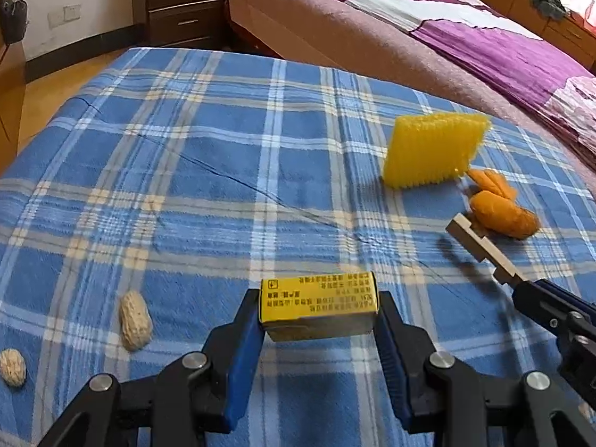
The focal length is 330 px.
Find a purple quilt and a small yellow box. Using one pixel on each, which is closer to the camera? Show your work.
Purple quilt: at (490, 46), depth ≈ 74.6 cm
Small yellow box: at (331, 305), depth ≈ 10.7 cm
Compare the depths: 10.7 < 74.6
Closer: small yellow box
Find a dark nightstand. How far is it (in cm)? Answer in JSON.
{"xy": [177, 0], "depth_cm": 114.0}
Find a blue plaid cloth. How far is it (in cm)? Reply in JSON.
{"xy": [192, 176], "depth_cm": 19.1}
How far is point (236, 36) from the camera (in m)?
1.40
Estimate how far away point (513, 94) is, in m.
0.67
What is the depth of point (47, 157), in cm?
17.0
